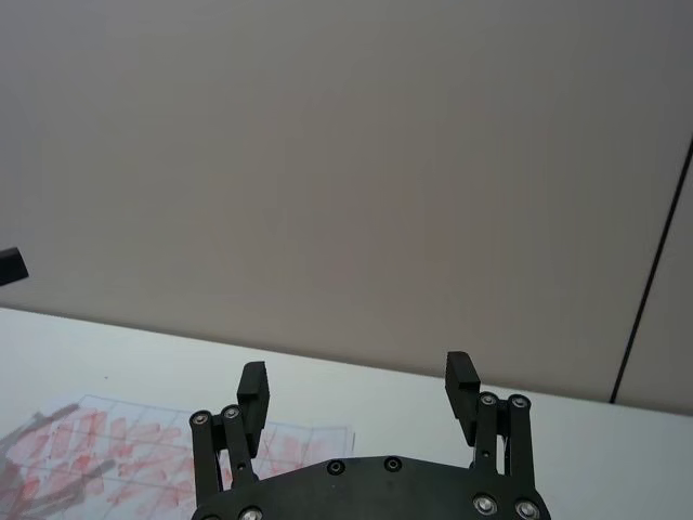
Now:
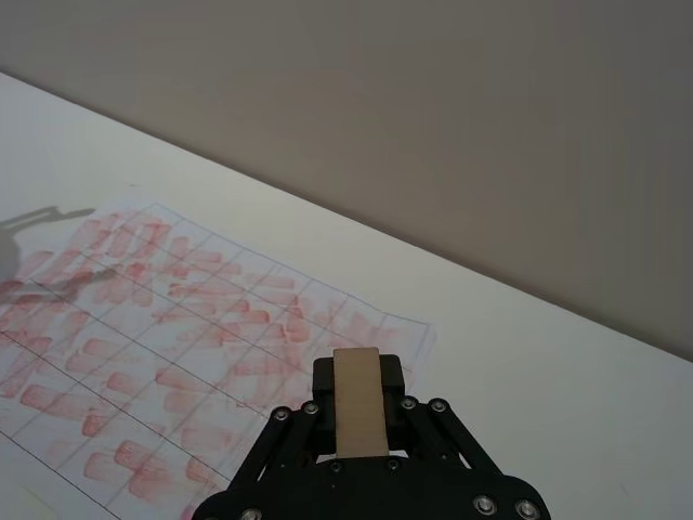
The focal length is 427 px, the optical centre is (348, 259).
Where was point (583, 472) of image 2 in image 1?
out of view
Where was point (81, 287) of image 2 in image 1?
[31, 497]
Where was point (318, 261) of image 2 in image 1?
hidden
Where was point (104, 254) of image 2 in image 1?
[47, 458]
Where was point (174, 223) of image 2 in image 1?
[109, 408]
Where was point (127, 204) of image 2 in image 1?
[59, 404]
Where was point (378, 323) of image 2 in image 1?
[306, 440]
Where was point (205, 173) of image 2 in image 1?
[127, 354]
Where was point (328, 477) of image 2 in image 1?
on the gripper
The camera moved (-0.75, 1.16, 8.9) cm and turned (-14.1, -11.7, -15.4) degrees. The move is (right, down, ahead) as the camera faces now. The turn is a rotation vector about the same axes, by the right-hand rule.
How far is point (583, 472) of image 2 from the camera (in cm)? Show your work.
Same point in image 1: out of view, so can't triangulate
Depth ≈ 24.9 cm
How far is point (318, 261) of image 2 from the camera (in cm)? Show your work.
Same point in image 1: hidden, so can't triangulate
Depth ≈ 32.6 cm
